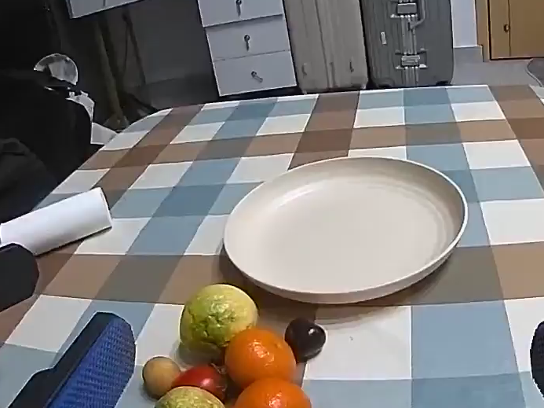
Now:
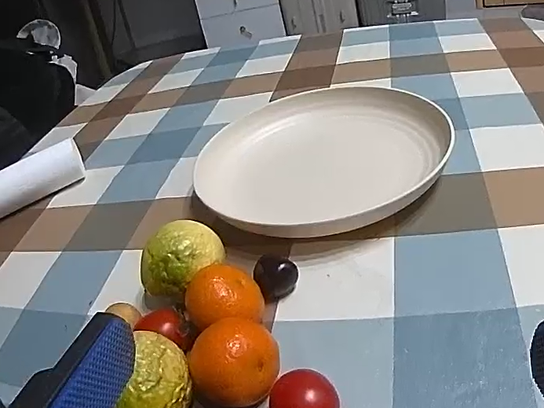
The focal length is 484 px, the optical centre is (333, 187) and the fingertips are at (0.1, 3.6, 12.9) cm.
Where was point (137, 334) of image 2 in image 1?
[184, 388]
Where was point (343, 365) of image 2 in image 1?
out of view
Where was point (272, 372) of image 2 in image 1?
out of view
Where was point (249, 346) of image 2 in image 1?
[288, 403]
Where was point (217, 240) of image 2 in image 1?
[252, 304]
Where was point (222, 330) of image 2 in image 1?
[264, 389]
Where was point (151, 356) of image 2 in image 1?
out of view
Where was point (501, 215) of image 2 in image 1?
[507, 287]
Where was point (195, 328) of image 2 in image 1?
[234, 385]
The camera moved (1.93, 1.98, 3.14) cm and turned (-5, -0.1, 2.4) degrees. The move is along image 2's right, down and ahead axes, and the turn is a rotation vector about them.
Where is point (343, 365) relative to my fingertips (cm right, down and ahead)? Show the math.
In image 1: out of view, so can't triangulate
Estimated depth ≈ 22.9 cm
Right of the camera ≈ 0.5 cm
Down from the camera ≈ 8.8 cm
From the fingertips = (right, down, depth) - fingertips = (0.5, 8.8, 22.9) - (0.1, 3.6, 12.9) = (0.4, 5.2, 10.0) cm
Would the fingertips close on that exact spot? no
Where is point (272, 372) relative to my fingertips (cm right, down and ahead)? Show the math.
In image 1: out of view, so can't triangulate
Estimated depth ≈ 21.0 cm
Right of the camera ≈ -2.8 cm
Down from the camera ≈ 8.5 cm
From the fingertips = (right, down, depth) - fingertips = (-2.8, 8.5, 21.0) - (0.1, 3.6, 12.9) = (-2.9, 4.9, 8.1) cm
Would the fingertips close on that exact spot? no
